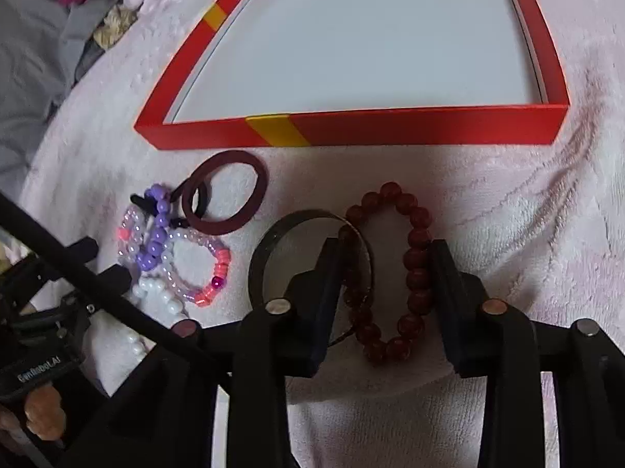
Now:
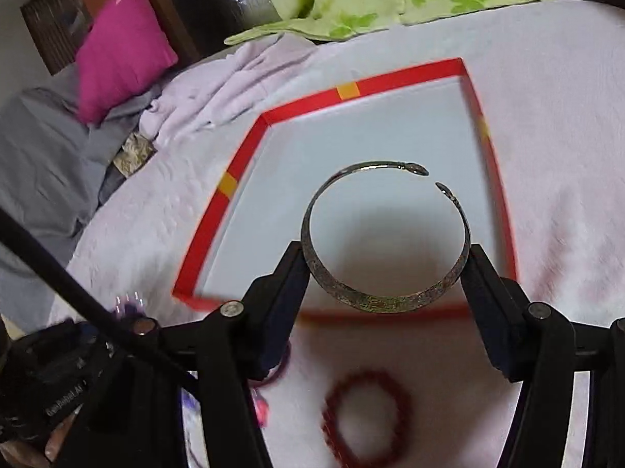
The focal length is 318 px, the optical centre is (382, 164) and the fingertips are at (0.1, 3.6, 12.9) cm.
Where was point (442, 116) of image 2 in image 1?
out of view
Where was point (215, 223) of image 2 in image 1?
[196, 53]
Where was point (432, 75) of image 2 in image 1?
out of view
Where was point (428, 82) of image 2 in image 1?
out of view
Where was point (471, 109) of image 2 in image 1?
out of view
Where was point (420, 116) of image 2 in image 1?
out of view
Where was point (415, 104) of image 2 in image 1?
out of view
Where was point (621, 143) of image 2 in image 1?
out of view
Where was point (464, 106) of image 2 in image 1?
out of view
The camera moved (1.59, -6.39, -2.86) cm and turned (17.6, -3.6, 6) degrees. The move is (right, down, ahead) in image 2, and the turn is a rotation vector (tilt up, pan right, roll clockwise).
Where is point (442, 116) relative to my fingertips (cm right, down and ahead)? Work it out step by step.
Match in image 1: out of view, so can't triangulate
Depth ≈ 30.6 cm
Right of the camera ≈ 5.9 cm
Down from the camera ≈ -4.8 cm
Offset = (right, down, depth) - fingertips = (5.9, -4.8, 30.6) - (0.1, 3.6, 12.9) = (5.8, -8.4, 17.7) cm
Between the fingers? no
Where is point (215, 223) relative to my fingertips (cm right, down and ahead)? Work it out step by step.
Match in image 1: (196, 53)
Lens distortion: too large to triangulate
Depth ≈ 29.2 cm
Right of the camera ≈ -17.2 cm
Down from the camera ≈ 6.1 cm
Offset = (right, down, depth) - fingertips = (-17.2, 6.1, 29.2) - (0.1, 3.6, 12.9) = (-17.3, 2.5, 16.3) cm
Between the fingers? no
